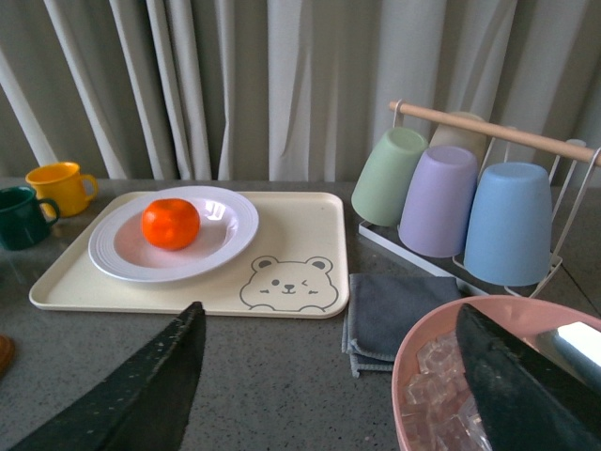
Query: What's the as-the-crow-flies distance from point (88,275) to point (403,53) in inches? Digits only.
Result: 20.8
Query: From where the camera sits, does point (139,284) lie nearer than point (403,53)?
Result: yes
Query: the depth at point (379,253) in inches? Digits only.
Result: 19.8
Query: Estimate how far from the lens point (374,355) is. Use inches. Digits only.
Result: 13.9
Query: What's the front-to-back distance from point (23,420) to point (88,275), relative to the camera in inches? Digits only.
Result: 6.2
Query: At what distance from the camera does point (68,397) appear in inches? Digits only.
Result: 13.2
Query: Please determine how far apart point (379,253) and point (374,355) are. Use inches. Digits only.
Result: 7.1
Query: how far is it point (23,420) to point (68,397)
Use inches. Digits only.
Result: 1.4
